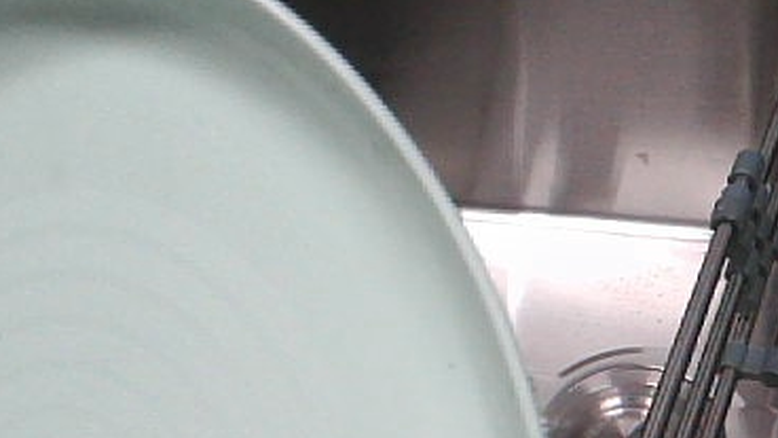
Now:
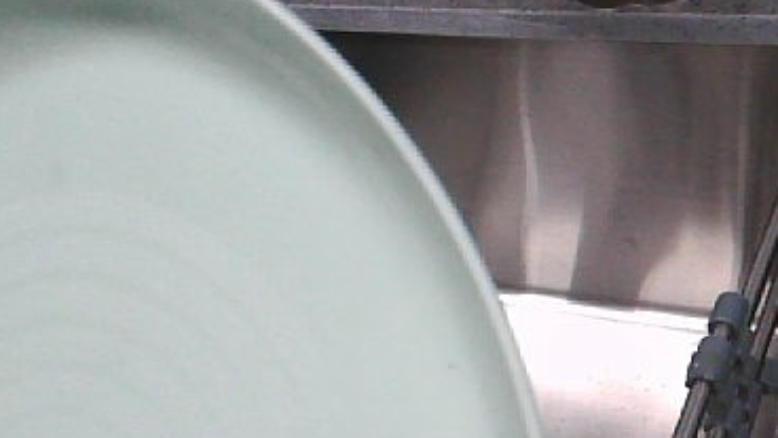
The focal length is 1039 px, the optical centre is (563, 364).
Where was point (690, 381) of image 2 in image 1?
[713, 231]
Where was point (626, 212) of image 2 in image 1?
[635, 128]
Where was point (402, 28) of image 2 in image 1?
out of view
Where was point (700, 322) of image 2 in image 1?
[704, 233]
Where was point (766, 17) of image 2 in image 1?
out of view
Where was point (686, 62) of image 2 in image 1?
out of view
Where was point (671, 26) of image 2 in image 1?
out of view
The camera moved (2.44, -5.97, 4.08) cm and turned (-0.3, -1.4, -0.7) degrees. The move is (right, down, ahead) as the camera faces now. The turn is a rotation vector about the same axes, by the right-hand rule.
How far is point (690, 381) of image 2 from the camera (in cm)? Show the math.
Match in image 1: (713, 231)
Lens distortion: small
Corrected for the turn = (713, 231) rotated by (0.3, 1.4, 0.7) degrees = (741, 227)
Parallax in y = 227 − 381 = -154 px
Pixels from centre = 227 − 364 = -137 px
Depth = (focal length × move down − pixels from centre × move ahead) / parallax = (1039 × (-5.97) − (-137) × 4.08) / (-154) = (-6202.83 − (-558.96)) / (-154) = -5643.87 / (-154) = 36.6 cm
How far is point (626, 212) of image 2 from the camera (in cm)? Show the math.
Match in image 1: (635, 128)
Lens distortion: small
Corrected for the turn = (635, 128) rotated by (0.3, 1.4, 0.7) degrees = (664, 123)
Parallax in y = 123 − 212 = -89 px
Pixels from centre = 123 − 364 = -241 px
Depth = (focal length × move down − pixels from centre × move ahead) / parallax = (1039 × (-5.97) − (-241) × 4.08) / (-89) = (-6202.83 − (-983.28)) / (-89) = -5219.55 / (-89) = 58.6 cm
